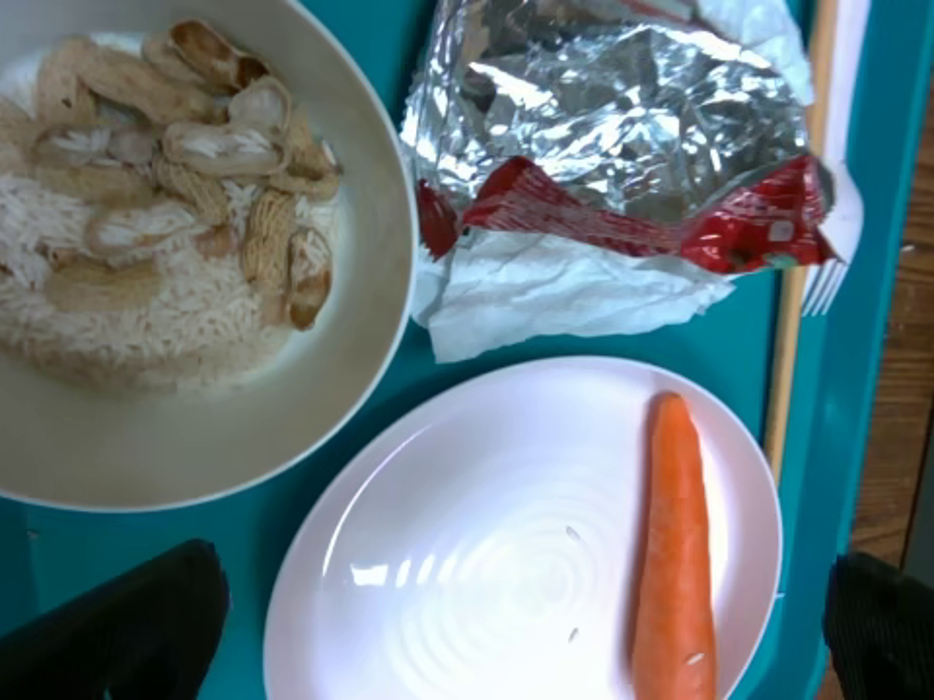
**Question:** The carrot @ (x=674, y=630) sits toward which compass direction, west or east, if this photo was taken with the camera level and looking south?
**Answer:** west

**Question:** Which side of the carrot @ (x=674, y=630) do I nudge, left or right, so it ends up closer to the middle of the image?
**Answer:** right

